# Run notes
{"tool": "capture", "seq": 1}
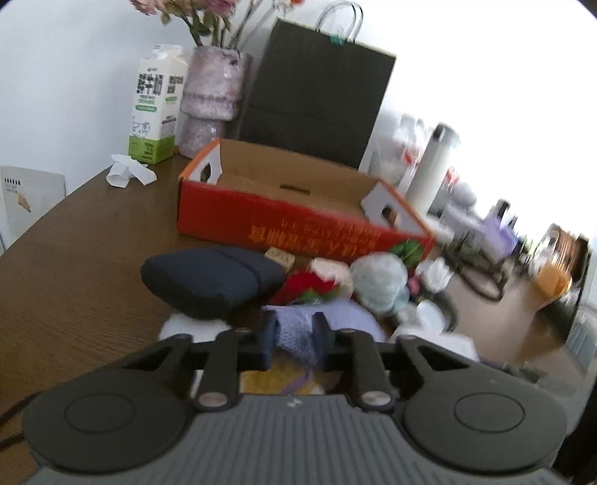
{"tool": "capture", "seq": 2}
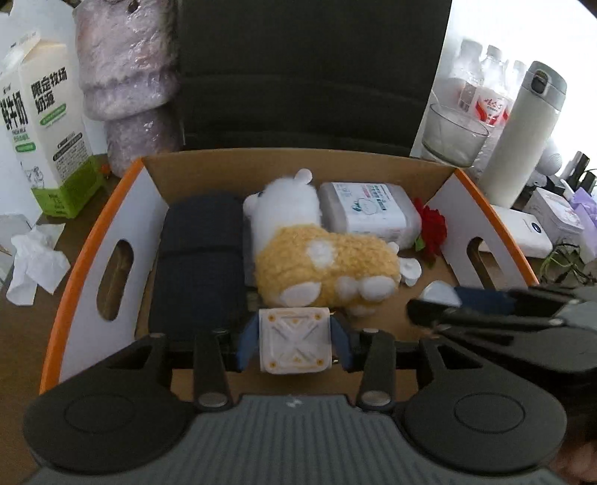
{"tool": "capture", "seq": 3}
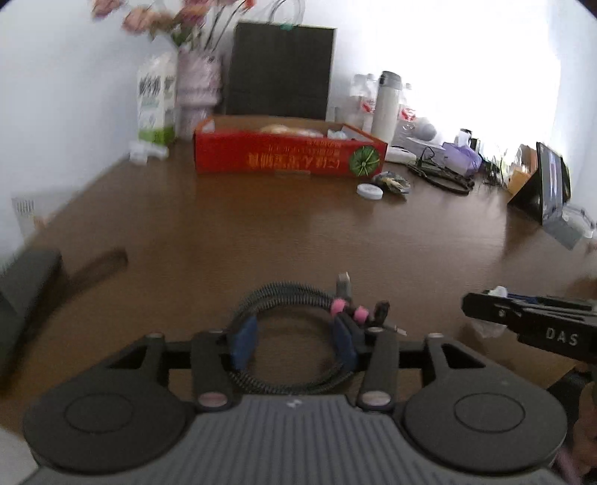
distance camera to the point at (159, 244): 10.0in
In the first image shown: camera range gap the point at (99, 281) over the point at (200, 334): 2.3in
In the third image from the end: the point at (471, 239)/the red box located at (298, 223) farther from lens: the point at (471, 239)
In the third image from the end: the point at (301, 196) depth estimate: 20.0in
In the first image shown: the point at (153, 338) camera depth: 7.6in
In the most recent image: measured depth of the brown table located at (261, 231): 11.5in
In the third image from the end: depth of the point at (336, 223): 12.1in
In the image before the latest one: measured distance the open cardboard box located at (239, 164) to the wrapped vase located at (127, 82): 6.1in
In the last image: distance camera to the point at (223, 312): 7.7in
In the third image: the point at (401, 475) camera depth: 1.4in
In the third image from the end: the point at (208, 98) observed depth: 17.8in
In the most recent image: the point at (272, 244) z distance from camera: 10.8in
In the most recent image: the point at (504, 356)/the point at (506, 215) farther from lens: the point at (506, 215)
